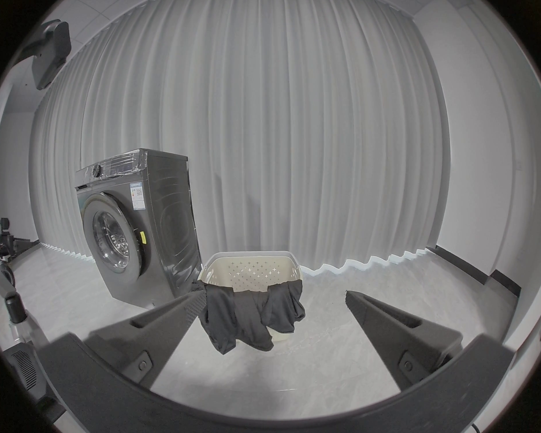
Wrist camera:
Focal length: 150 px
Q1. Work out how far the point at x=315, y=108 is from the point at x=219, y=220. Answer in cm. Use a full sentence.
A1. The straight-line distance between the point at x=315, y=108 and the point at x=219, y=220 is 97.3 centimeters.

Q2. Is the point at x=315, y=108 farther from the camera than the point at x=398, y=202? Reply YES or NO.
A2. NO

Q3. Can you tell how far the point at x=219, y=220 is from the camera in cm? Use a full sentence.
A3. Measured from the camera, the point at x=219, y=220 is 102.0 centimeters away.

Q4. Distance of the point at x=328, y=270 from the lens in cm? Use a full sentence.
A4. The distance between the lens and the point at x=328, y=270 is 110.3 centimeters.

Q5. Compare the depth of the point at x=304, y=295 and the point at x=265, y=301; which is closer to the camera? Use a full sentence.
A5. The nearer to the camera, of the point at x=304, y=295 and the point at x=265, y=301, is the point at x=265, y=301.

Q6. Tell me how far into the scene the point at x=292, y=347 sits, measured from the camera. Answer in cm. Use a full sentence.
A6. From the lens, the point at x=292, y=347 is about 53.6 centimeters away.

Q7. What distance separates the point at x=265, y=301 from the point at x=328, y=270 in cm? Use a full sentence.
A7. Taking depth into account, the point at x=265, y=301 and the point at x=328, y=270 are 81.7 centimeters apart.

